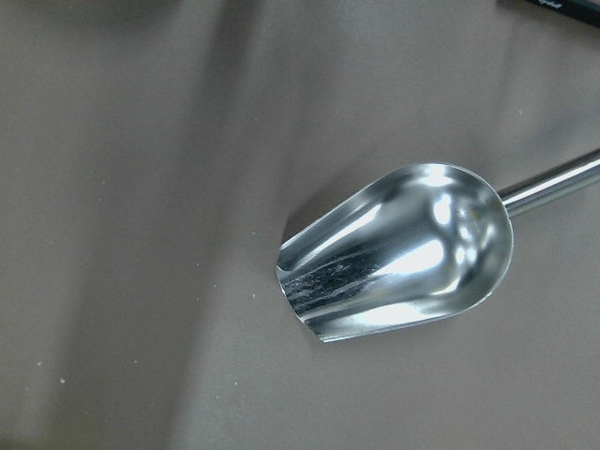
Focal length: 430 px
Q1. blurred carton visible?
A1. Nope.

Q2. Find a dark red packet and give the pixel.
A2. Not in view.

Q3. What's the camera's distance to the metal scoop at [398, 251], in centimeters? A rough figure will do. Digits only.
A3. 28

